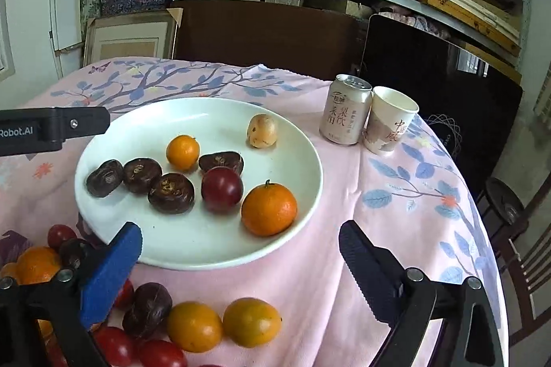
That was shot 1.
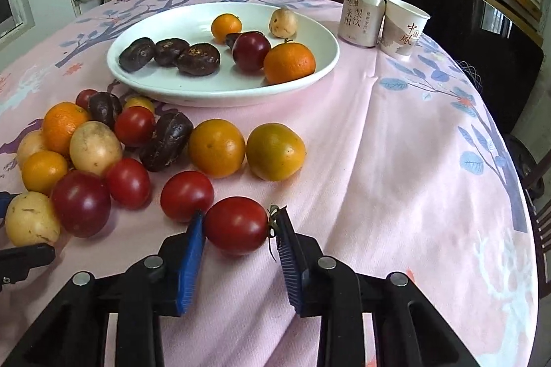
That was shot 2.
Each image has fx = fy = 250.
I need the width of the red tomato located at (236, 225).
3.1 cm
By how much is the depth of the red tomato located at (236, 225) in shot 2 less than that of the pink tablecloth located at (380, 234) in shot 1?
10.0 cm
